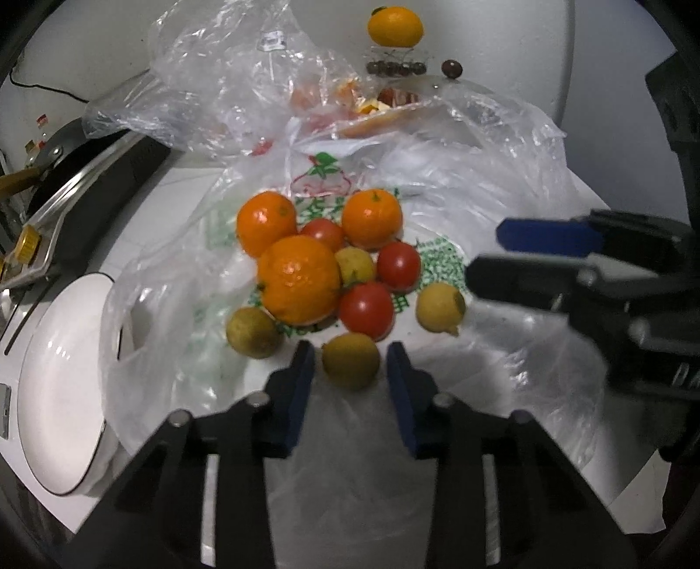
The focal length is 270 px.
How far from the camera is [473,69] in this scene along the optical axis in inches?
17.02

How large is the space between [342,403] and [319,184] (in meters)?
0.157

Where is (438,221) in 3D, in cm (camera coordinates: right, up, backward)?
(6.7, 4.6, -19.0)

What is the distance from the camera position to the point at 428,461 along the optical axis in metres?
0.096

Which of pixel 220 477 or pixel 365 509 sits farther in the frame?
pixel 365 509

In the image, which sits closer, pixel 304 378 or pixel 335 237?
pixel 304 378

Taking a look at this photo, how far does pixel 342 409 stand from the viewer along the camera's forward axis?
0.115 metres

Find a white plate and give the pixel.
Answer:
(53, 385)

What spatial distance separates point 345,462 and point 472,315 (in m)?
0.103

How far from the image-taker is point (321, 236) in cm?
16.0

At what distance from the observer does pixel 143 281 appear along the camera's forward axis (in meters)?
0.115

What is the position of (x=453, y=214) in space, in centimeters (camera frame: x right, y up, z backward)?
(8.1, 5.2, -19.1)

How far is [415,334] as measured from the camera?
137mm

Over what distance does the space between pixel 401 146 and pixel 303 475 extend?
8.47 inches

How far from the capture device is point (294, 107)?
0.243 metres

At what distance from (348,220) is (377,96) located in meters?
0.319

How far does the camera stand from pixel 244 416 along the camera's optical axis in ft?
0.218

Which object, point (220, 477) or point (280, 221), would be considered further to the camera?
point (280, 221)
